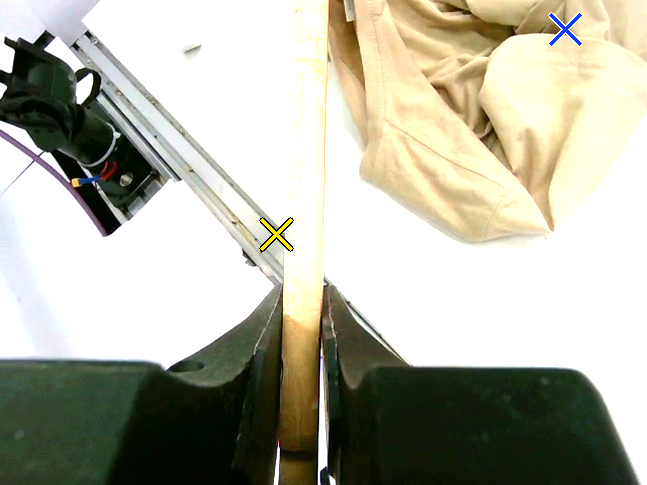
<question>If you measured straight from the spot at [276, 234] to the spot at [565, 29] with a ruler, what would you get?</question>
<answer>30.8 centimeters.</answer>
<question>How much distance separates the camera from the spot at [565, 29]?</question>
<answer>31.2 centimeters.</answer>
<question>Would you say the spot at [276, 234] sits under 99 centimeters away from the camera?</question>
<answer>Yes.</answer>
